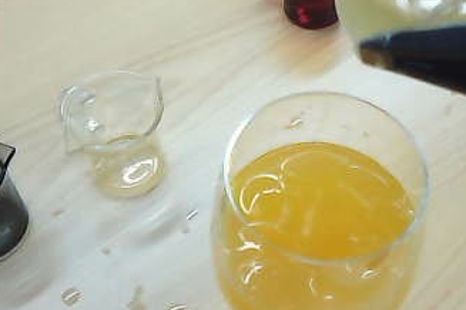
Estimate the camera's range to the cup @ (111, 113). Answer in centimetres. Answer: Around 46.1 centimetres.
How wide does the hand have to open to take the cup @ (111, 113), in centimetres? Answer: Around 6.1 centimetres.
